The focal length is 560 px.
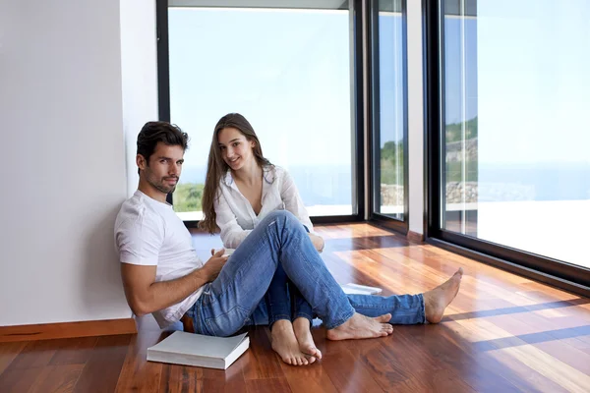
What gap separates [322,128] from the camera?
5891mm

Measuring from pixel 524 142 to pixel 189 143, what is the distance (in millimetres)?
3362

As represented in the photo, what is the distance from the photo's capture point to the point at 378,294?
104 inches

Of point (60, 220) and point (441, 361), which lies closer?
point (441, 361)

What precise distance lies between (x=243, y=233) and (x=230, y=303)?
467mm

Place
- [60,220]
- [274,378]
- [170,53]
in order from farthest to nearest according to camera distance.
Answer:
[170,53] → [60,220] → [274,378]

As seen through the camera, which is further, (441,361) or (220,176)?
(220,176)

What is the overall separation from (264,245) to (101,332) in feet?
2.52

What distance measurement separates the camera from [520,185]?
3238mm

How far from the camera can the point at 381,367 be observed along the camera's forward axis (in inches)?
67.1

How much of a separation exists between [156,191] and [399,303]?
98 centimetres

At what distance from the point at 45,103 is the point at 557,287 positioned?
2.41 m

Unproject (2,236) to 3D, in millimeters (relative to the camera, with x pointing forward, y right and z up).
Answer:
(2025, -1052, -143)

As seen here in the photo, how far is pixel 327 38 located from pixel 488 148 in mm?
2808

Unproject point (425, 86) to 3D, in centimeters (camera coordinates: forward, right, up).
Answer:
(420, 97, 82)

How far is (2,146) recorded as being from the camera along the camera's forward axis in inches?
79.2

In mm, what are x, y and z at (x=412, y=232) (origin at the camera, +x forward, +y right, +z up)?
(4512, 941, -287)

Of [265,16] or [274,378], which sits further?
[265,16]

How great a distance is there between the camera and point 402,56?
4.75 m

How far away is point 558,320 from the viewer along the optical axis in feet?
7.09

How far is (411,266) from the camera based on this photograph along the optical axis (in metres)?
3.31

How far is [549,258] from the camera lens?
2.91 meters

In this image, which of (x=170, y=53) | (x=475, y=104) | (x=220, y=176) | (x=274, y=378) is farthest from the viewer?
(x=170, y=53)
